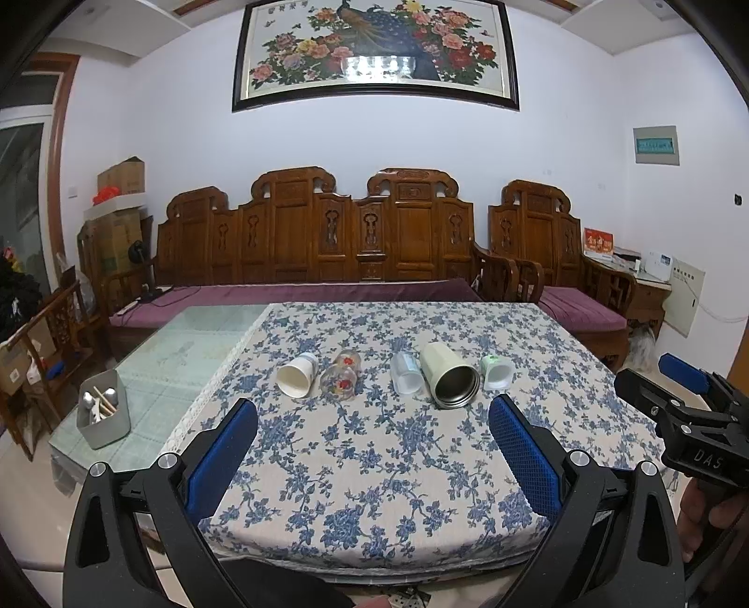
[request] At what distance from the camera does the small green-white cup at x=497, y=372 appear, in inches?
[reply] 21.2 inches
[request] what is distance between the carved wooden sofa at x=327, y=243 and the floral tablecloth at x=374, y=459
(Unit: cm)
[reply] 136.5 centimetres
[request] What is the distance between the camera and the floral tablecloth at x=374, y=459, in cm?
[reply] 39.9 centimetres
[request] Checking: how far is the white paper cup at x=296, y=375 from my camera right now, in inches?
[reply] 20.3 inches
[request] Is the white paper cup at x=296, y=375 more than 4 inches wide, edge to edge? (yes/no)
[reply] no
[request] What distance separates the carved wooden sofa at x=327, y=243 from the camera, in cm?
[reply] 157.9 centimetres
